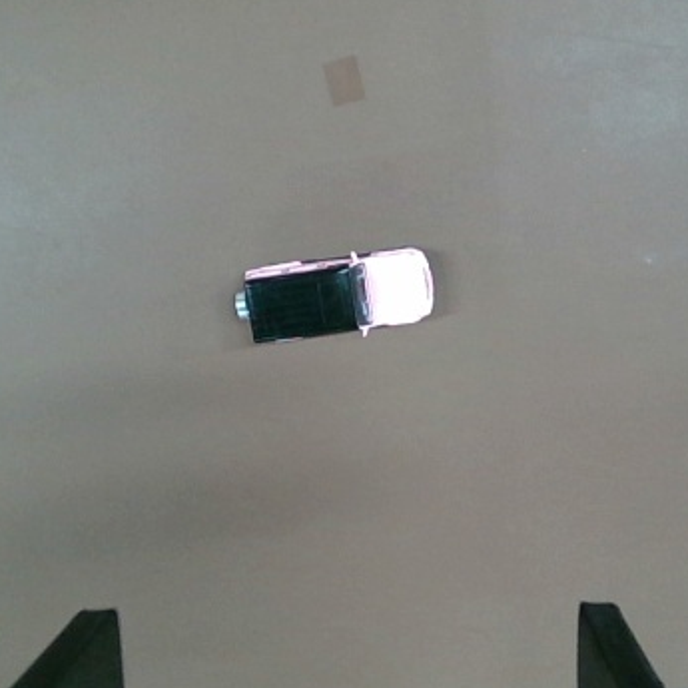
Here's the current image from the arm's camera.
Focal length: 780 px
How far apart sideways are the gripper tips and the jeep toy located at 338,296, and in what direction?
Should be 3.4 centimetres left.
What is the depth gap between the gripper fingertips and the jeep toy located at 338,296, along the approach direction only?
36.0 centimetres ahead.
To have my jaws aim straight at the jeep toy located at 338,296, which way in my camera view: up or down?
It has to go up to point at the jeep toy located at 338,296.
